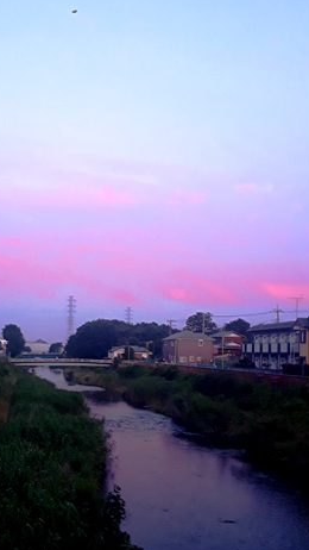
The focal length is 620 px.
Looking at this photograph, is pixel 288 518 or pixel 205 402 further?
pixel 205 402

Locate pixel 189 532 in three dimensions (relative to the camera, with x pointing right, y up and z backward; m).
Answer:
(0.69, -5.07, -11.84)

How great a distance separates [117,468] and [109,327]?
58393 millimetres

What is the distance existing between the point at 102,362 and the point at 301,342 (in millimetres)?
26704

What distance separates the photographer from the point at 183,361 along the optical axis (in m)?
56.3

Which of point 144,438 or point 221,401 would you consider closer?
point 144,438

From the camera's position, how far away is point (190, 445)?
2227cm

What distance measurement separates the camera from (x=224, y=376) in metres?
31.6

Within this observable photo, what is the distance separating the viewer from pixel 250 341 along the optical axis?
53952 millimetres

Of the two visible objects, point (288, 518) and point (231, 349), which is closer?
point (288, 518)

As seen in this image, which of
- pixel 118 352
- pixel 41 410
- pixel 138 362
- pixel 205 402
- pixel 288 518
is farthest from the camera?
pixel 118 352

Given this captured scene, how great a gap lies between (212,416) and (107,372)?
3083 cm

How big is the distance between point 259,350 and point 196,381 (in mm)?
14365

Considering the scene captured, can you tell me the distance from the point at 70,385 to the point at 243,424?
35.9 m

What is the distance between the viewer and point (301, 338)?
3458 centimetres

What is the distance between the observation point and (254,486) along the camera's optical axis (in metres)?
16.0

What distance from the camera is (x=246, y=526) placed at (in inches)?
487

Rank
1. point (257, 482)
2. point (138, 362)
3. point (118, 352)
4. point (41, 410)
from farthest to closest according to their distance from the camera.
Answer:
1. point (118, 352)
2. point (138, 362)
3. point (41, 410)
4. point (257, 482)

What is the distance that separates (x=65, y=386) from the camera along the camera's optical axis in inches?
2120

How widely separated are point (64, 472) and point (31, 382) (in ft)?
77.6

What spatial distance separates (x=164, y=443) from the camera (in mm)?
22570

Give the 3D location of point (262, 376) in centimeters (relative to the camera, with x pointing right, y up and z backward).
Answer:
(467, -443, -2665)

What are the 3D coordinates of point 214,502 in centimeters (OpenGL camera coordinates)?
(141, -535, -1418)
